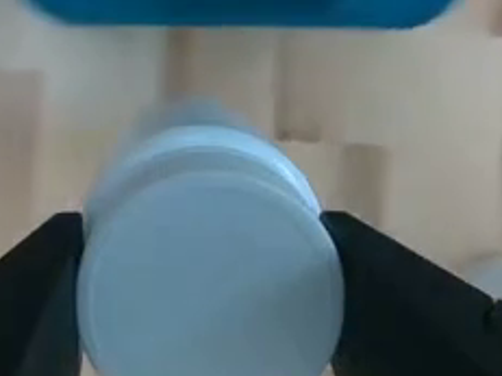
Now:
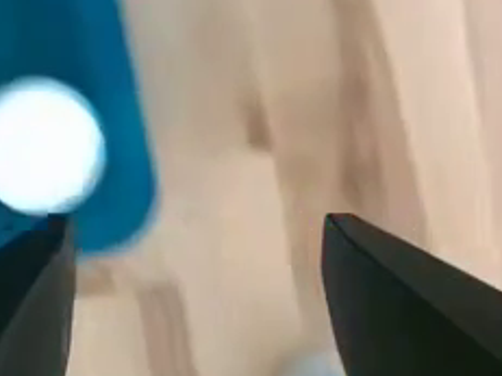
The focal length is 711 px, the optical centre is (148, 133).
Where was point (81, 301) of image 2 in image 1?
[283, 142]
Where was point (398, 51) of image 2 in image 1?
out of view
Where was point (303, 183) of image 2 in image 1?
out of view
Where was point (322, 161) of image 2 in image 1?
out of view
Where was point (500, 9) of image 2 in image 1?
out of view
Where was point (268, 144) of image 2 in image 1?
out of view
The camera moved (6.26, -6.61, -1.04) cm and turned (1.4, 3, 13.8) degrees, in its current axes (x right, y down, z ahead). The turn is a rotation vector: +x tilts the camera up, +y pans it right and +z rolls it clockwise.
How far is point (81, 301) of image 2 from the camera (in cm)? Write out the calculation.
Match in image 1: (283, 142)
Lens distortion: small
Corrected for the turn = (283, 142) rotated by (-1.4, -3, -13.8) degrees = (245, 131)
Shift in y = 131 - 301 = -170 px
Pixels from centre = 131 - 133 = -2 px
Depth = (focal length * move down - pixels from centre * move ahead) / shift = (711 * (-6.61) - (-2) * (-1.04)) / (-170) = (-4699.71 - 2.08) / (-170) = -4701.79 / (-170) = 27.7 cm
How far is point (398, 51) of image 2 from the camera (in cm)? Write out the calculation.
Match in image 1: out of view, so can't triangulate
Depth ~ 28.3 cm
